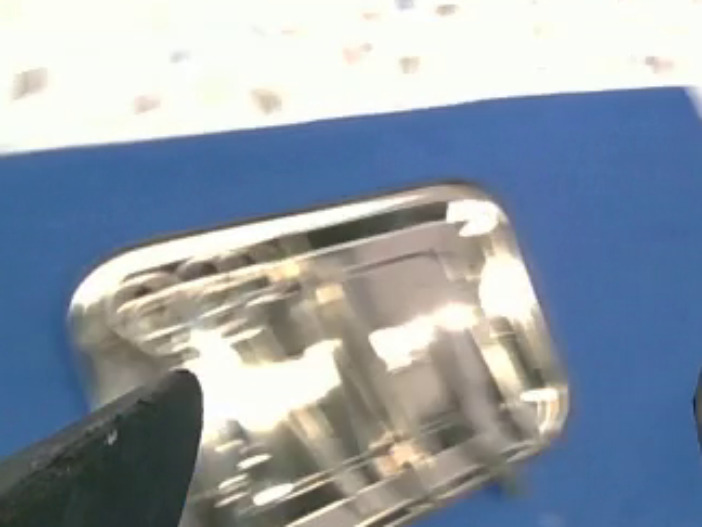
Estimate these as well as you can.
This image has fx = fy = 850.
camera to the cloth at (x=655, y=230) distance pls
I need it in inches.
21.2 in.

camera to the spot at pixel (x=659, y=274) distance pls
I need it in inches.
20.9 in.

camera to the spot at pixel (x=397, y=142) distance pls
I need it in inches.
18.4 in.

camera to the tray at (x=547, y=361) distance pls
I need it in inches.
18.5 in.

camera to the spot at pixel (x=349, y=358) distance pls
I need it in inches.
16.4 in.

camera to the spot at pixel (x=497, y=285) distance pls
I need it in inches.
18.4 in.

